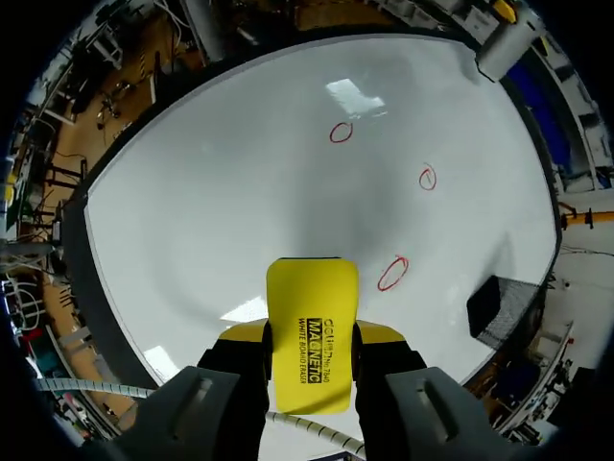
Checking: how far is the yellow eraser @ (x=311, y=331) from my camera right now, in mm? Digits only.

91

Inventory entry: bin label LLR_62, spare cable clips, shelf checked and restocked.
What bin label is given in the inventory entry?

LLR_62

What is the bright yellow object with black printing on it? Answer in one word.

Eraser

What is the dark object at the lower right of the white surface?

A black mesh holder

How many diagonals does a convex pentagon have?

Five

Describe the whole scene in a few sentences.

A gripper with dark fingers holds a yellow magnetic whiteboard eraser over a white board. Three small red loops are drawn on the board, and a black mesh holder sits near its edge. Around the board is a cluttered room with a brown floor and various equipment.

